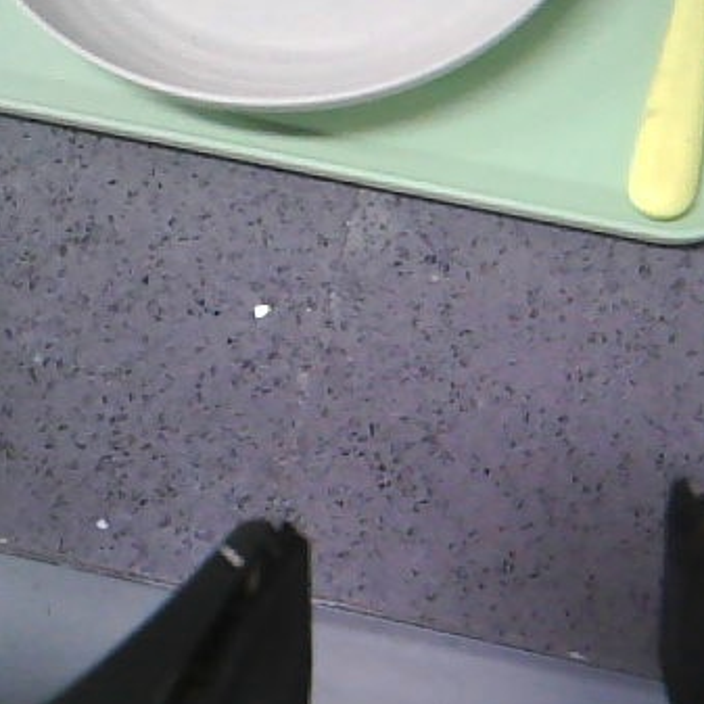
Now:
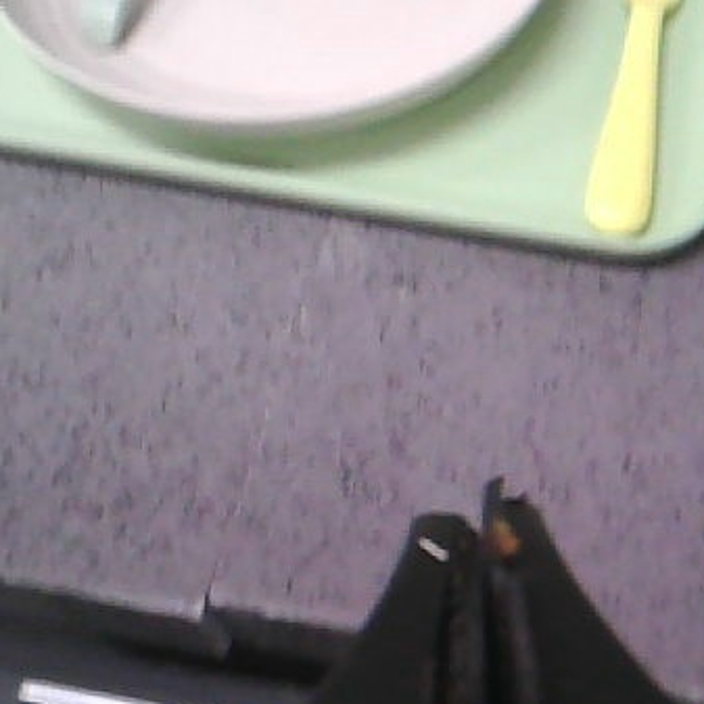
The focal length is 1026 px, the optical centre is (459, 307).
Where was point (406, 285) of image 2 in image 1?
[438, 266]
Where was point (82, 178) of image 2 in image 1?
[103, 138]
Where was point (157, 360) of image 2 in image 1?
[190, 345]
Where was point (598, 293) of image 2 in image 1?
[638, 278]
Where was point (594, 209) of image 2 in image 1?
[637, 191]
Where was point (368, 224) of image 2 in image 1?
[399, 198]
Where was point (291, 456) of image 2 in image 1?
[325, 451]
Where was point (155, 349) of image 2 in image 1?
[187, 334]
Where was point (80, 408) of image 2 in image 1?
[116, 396]
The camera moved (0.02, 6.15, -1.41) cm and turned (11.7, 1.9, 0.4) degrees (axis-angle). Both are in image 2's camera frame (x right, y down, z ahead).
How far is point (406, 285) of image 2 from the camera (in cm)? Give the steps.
Match in image 1: (438, 266)
Lens distortion: small
Without the rotation = (438, 266) rotated by (-11.7, -1.9, -0.4) degrees = (404, 477)
Disparity in y = 477 − 285 = 192 px
Pixels from centre = 477 − 307 = 170 px
Depth = (focal length × move down − pixels from centre × move ahead) ÷ disparity = (1026 × 6.15 − 170 × (-1.41)) ÷ 192 = (6309.9 − (-239.7)) ÷ 192 = 6549.6 ÷ 192 = 34.1 cm
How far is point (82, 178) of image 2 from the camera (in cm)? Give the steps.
Match in image 1: (103, 138)
Lens distortion: small
Without the rotation = (103, 138) rotated by (-11.7, -1.9, -0.4) degrees = (69, 351)
Disparity in y = 351 − 178 = 173 px
Pixels from centre = 351 − 307 = 44 px
Depth = (focal length × move down − pixels from centre × move ahead) ÷ disparity = (1026 × 6.15 − 44 × (-1.41)) ÷ 173 = (6309.9 − (-62.04)) ÷ 173 = 6371.94 ÷ 173 = 36.8 cm
